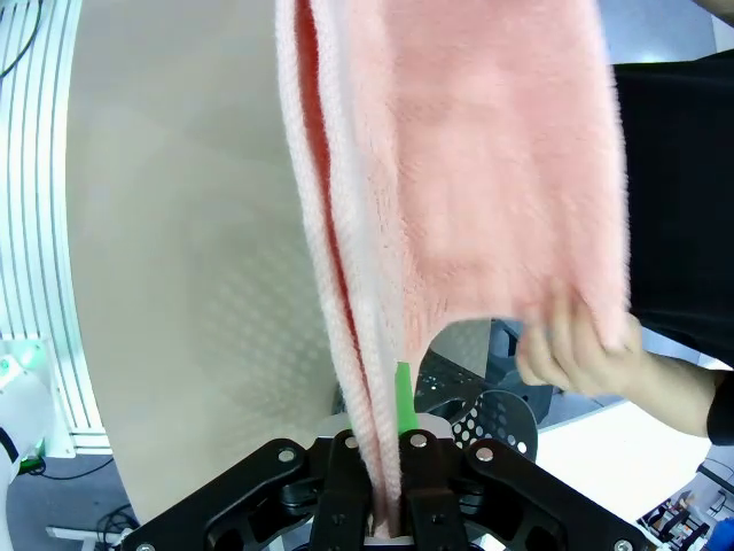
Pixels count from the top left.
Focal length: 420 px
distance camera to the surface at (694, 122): 30.7 centimetres
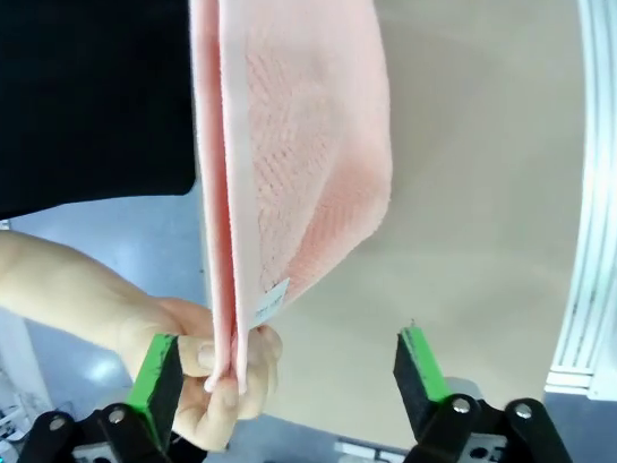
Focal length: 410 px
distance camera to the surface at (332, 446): 184.4 centimetres
